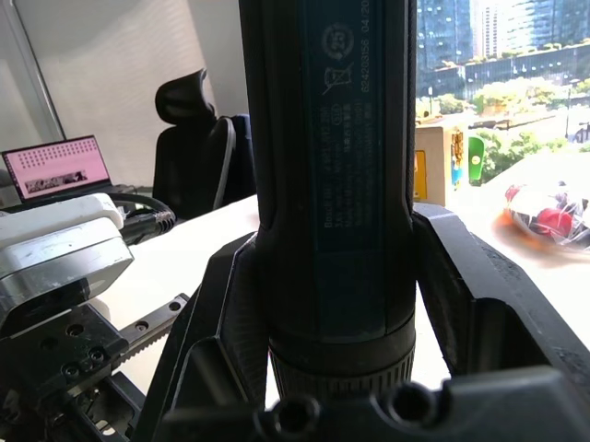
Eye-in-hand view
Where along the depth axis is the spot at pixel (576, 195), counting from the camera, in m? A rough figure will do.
Its depth is about 0.36 m.

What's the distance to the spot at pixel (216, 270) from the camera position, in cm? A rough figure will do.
8 cm.

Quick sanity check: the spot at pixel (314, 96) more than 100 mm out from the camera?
no

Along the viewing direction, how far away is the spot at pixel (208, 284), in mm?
I'd estimate 73 mm.

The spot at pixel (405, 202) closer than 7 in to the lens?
yes

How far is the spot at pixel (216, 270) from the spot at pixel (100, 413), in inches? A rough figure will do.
Just about 5 in.

